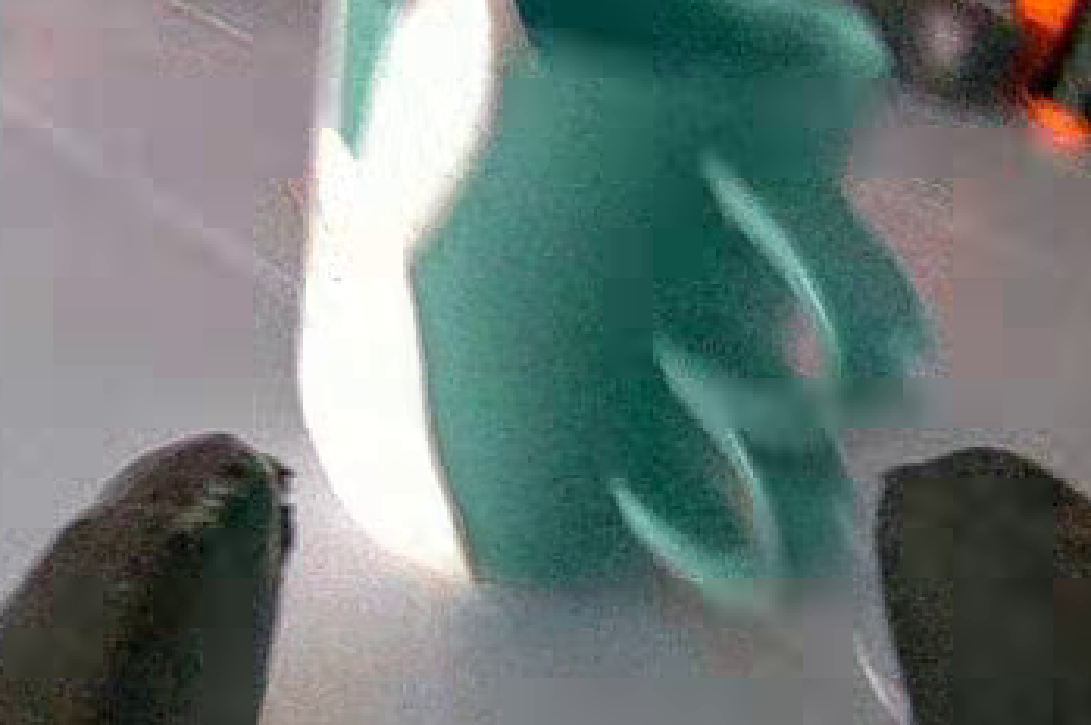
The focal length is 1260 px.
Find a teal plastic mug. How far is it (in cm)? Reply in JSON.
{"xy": [583, 217], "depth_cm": 17.1}
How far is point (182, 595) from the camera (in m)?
0.077
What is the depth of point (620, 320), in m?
0.177
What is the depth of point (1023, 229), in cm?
40.4
